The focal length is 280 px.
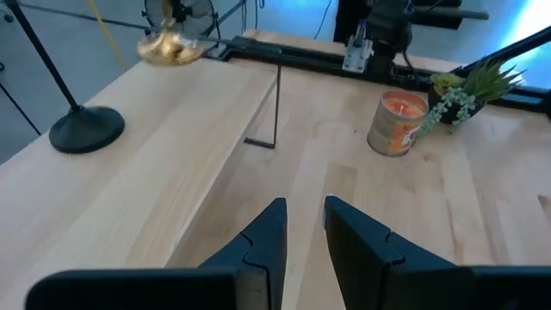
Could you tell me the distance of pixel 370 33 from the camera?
0.602m

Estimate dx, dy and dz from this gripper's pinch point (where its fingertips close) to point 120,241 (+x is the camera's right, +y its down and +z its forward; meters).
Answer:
(-0.130, 0.045, 0.101)

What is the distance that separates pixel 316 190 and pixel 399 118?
0.565 feet

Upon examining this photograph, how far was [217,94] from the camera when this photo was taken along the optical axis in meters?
0.346

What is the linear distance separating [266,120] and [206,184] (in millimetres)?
311

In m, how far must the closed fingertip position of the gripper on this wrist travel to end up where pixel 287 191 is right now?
0.323

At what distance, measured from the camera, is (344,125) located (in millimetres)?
544

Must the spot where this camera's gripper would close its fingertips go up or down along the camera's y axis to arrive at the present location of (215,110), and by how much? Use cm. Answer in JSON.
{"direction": "up", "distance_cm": 7.4}

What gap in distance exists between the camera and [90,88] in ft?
6.698

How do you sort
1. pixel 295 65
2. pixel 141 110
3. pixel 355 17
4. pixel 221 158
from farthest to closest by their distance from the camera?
pixel 355 17
pixel 295 65
pixel 141 110
pixel 221 158

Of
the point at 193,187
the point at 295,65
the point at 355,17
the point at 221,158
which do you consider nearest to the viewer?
the point at 193,187

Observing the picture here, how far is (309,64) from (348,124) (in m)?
0.214

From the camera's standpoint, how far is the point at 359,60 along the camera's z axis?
26.64 inches

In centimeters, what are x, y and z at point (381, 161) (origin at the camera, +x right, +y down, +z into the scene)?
(18.0, 0.6, 48.1)

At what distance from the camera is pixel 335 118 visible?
558 millimetres

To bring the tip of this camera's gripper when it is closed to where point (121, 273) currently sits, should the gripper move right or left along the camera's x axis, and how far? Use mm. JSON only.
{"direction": "left", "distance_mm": 30}

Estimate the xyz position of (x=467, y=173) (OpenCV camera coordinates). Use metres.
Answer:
(0.322, 0.026, 0.469)

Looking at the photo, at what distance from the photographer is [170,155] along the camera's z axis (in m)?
0.273

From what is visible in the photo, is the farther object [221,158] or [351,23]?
[351,23]

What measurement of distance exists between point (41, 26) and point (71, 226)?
3.566 m

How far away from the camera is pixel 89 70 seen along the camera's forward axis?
87.00 inches

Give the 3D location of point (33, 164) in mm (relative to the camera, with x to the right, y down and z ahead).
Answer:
(-230, 6, 259)

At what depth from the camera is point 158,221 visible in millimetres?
224

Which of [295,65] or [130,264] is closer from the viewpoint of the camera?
[130,264]

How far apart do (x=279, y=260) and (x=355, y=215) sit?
0.028 metres

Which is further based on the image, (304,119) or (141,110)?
(304,119)

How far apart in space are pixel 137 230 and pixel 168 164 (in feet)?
0.230
